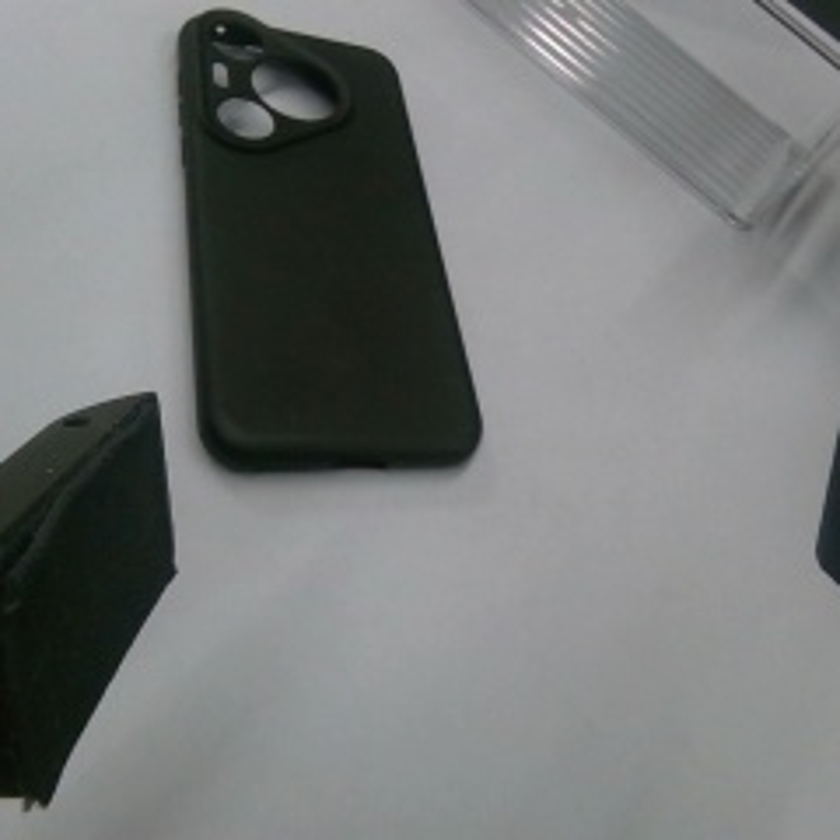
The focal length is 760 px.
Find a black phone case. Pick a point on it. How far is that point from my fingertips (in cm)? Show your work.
Where the fingertips would meet: at (484, 433), depth ≈ 11.2 cm
Black phone case: at (330, 362), depth ≈ 20.7 cm
Forward = object depth − fingertip depth = 20.7 − 11.2 = 9.5 cm
Right of the fingertips ≈ -3.3 cm
Down from the fingertips ≈ -1.8 cm
Distance = √(forward² + right² + down²) = √(9.5² + (-3.3)² + (-1.8)²) = 10.2 cm
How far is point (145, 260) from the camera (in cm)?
21.2
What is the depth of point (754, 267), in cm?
31.4
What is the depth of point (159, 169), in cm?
22.8
